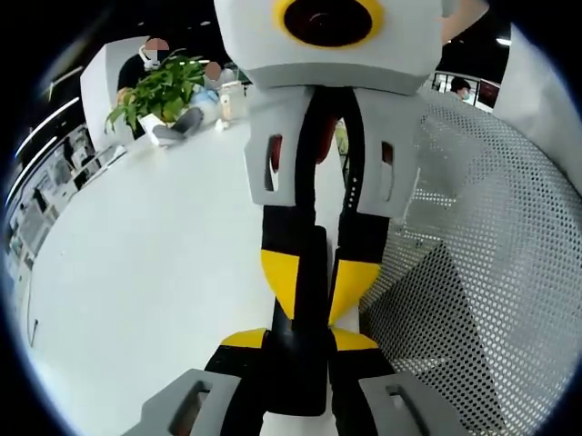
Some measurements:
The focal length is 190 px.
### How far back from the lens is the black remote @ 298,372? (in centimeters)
8.5 cm or so.

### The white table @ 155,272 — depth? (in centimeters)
Around 15.7 cm.

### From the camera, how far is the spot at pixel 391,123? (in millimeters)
Looks like 63 mm.

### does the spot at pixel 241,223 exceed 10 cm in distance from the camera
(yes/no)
yes

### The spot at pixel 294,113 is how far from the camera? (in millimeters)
70 mm.

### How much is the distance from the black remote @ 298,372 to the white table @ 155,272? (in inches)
6.8 in or so.

